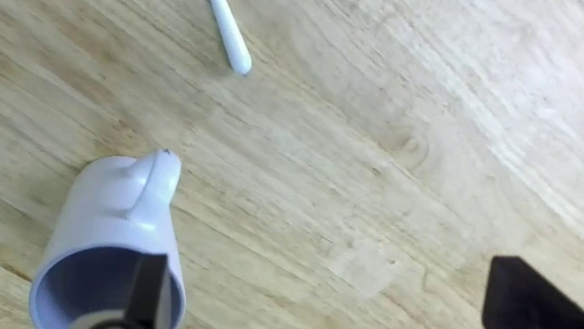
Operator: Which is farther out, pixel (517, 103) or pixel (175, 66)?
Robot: pixel (517, 103)
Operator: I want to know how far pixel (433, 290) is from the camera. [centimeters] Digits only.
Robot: 52
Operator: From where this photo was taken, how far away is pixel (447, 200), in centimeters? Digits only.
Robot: 48
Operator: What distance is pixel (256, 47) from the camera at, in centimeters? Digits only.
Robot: 40
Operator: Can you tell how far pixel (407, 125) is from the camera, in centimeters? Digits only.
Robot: 45
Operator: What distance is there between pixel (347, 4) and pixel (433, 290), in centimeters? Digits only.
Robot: 26
